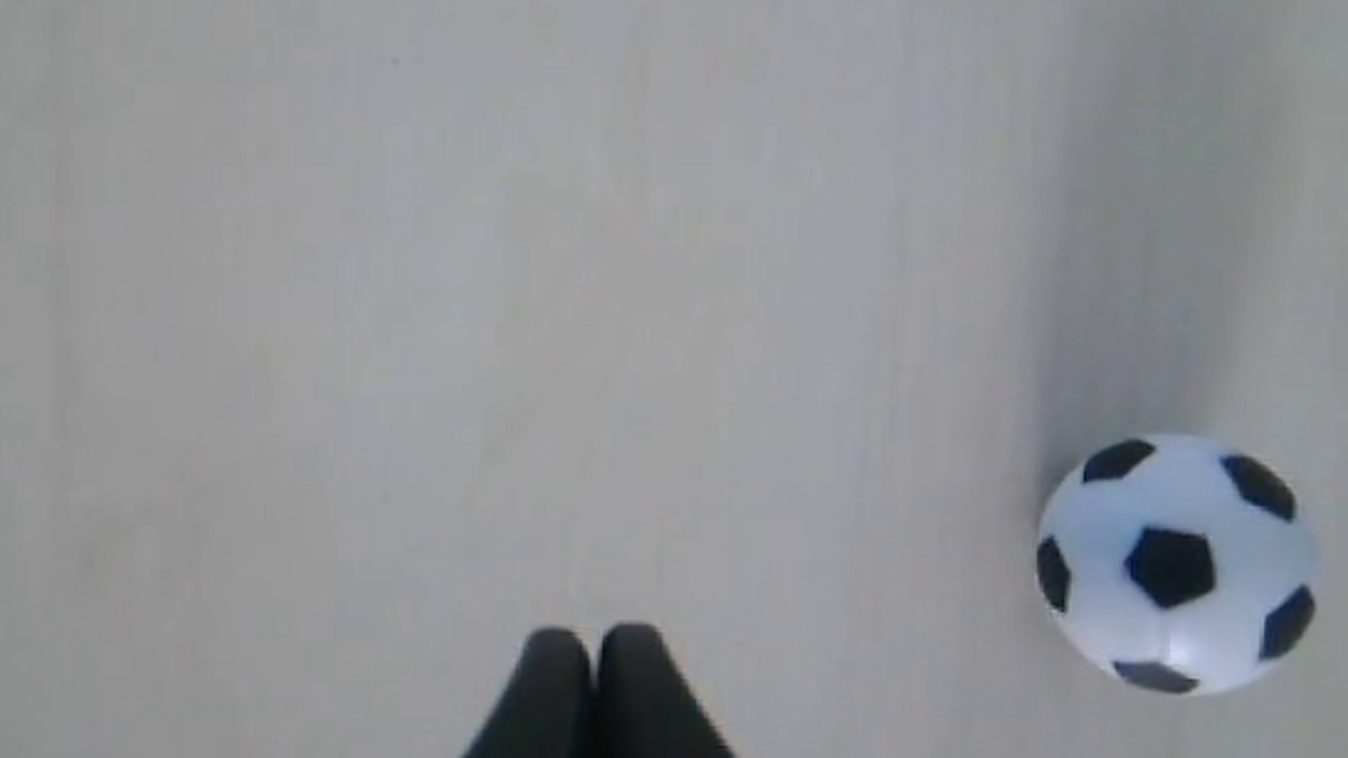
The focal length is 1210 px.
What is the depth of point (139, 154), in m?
0.163
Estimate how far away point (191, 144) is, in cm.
16.4
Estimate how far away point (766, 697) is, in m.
0.179
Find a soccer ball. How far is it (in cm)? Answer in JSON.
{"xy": [1176, 561], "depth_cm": 15.3}
